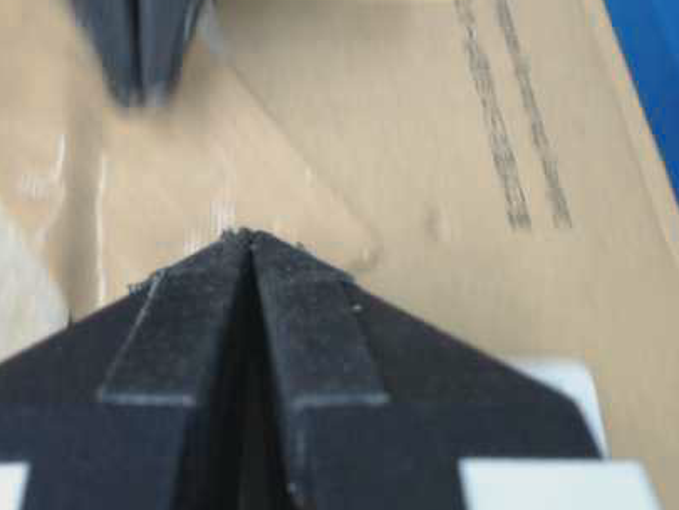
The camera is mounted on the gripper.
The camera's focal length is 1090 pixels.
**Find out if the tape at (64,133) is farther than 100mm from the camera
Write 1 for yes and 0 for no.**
1

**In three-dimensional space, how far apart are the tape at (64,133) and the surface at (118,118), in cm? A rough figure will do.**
~1cm

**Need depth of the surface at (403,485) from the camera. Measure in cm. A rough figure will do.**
~7cm

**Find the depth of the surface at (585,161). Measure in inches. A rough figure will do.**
~8in

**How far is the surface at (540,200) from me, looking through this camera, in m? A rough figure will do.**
~0.19m

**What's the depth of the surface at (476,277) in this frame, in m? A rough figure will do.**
~0.18m

